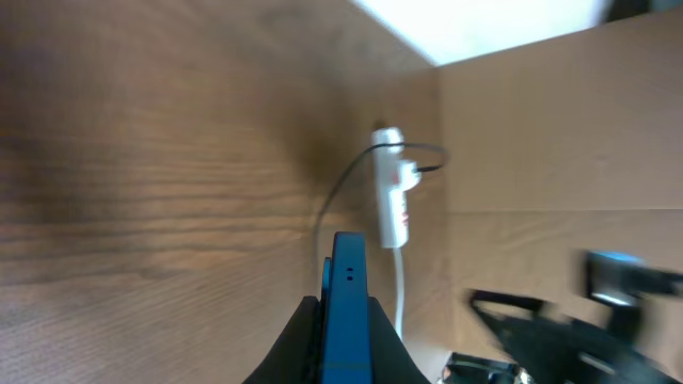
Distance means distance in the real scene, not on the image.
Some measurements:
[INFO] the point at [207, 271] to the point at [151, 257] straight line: 2.1 in
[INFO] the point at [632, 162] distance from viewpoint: 29.2 in
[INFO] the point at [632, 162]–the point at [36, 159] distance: 38.2 in
